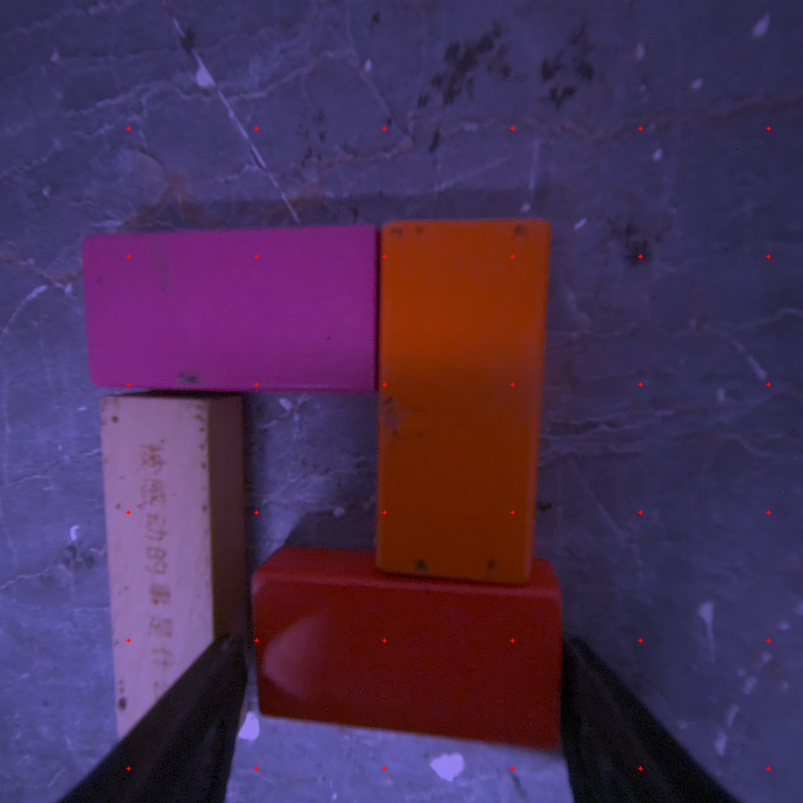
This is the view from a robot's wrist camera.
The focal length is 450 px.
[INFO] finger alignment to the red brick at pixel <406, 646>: left 0.0 cm, then up 1.0 cm
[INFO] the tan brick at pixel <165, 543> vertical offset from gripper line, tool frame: up 2.2 cm
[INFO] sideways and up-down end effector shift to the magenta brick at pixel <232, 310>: left 3.4 cm, then up 6.4 cm
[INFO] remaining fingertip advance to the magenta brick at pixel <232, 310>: 2.1 cm
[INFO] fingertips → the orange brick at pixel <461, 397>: 5.5 cm
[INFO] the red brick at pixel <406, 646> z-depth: 8.6 cm
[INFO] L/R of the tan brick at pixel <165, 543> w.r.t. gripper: left
